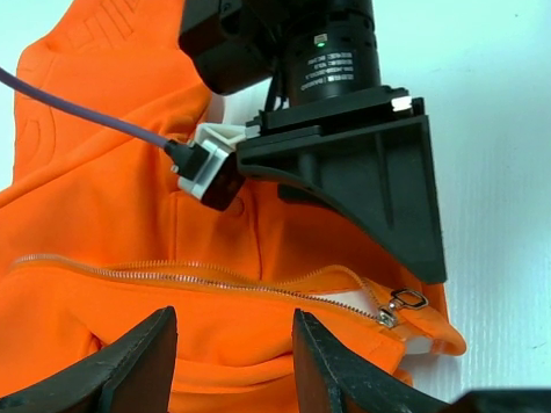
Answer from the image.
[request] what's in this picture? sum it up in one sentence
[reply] a bright orange zippered garment or piece of fabric lies on a white surface, with a black robot gripper with a purple cable above it and two dark gripper fingers at the bottom edge.
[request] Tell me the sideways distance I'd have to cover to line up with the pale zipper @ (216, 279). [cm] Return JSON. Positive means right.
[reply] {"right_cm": -1.6}
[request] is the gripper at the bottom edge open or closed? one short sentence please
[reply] the gripper is open.
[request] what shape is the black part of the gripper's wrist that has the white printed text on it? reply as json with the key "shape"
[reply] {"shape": "cylinder"}
